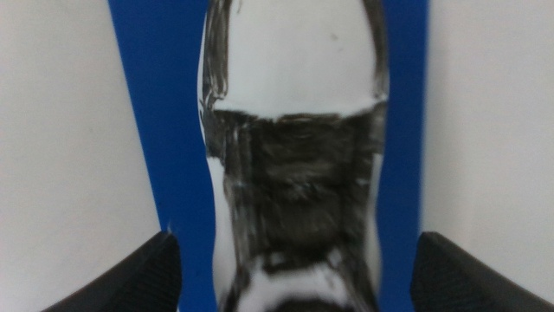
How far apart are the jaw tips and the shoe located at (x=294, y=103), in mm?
Approximately 49 mm.
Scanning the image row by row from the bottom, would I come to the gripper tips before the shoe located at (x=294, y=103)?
Yes.
